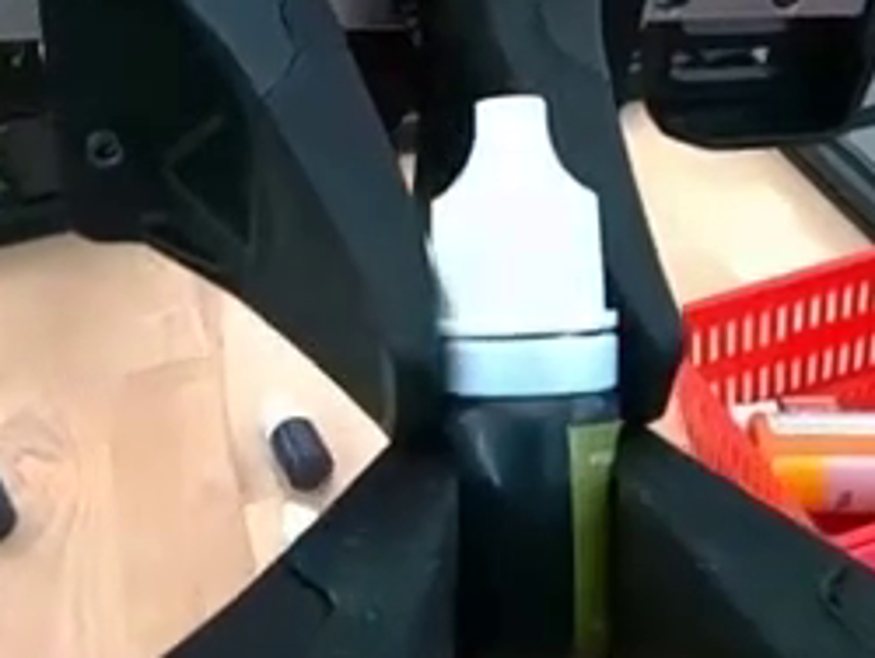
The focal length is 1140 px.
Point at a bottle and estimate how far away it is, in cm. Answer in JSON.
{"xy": [530, 341], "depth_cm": 9.4}
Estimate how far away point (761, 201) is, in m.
0.547
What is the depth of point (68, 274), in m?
0.553
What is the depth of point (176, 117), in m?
0.146
